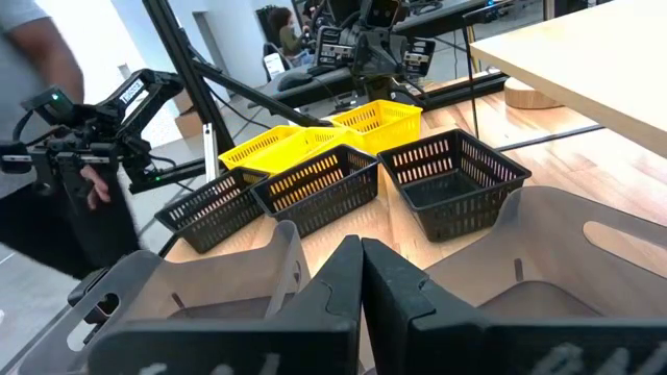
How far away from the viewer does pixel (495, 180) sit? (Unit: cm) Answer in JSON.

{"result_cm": 36}

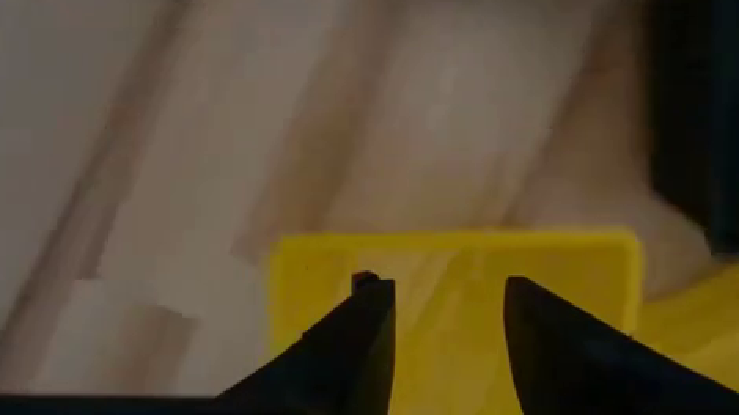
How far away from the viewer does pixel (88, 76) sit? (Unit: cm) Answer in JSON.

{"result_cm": 18}

